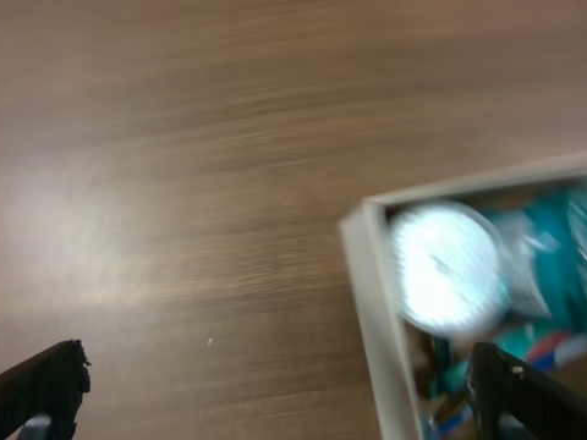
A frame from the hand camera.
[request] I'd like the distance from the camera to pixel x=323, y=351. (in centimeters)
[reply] 31.7cm or so.
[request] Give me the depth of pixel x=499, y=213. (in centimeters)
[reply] 25.5cm from the camera.
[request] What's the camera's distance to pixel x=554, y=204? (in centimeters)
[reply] 21.8cm or so.
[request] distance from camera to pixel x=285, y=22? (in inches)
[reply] 13.9in or so.
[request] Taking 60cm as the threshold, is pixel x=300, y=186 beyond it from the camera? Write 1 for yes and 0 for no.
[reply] 0
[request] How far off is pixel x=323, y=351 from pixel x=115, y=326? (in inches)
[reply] 6.6in or so.
